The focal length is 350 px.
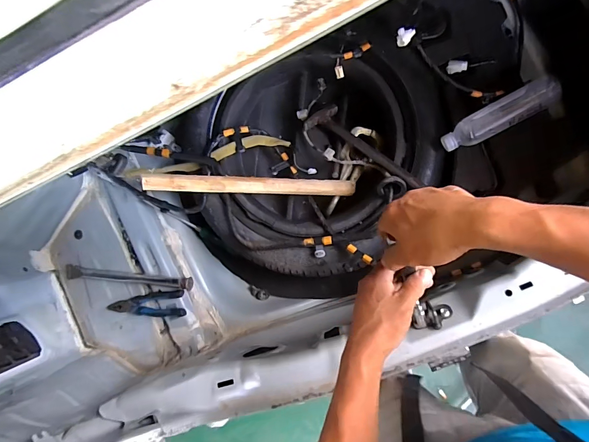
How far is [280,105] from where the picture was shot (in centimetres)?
81.6

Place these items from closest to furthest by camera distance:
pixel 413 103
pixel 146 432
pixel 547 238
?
pixel 547 238 < pixel 146 432 < pixel 413 103

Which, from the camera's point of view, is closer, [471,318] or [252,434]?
[471,318]

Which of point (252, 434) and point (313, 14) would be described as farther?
point (252, 434)

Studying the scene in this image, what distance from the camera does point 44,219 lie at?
77.5 centimetres

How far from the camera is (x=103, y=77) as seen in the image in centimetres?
92.0

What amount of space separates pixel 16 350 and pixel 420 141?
3.035ft

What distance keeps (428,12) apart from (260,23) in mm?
674

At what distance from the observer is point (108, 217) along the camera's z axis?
0.803 metres

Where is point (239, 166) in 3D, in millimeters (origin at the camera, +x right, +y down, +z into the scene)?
(-125, -124, 789)

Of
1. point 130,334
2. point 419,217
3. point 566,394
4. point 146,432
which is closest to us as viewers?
point 419,217

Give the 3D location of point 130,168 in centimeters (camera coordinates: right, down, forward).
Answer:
(-37.3, -12.0, 79.1)

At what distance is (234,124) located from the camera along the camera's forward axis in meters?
0.775

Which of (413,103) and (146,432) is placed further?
(413,103)

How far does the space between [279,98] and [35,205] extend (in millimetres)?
574

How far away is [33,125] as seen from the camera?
78.1 centimetres

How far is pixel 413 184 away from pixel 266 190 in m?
0.294

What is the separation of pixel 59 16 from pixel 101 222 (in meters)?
0.750

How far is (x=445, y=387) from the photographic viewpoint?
1189mm

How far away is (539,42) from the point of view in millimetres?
690

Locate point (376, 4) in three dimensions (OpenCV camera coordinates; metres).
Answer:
(0.040, -0.106, 0.171)

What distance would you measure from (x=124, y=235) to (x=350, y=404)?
25.79 inches

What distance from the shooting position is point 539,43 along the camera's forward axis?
2.264 feet
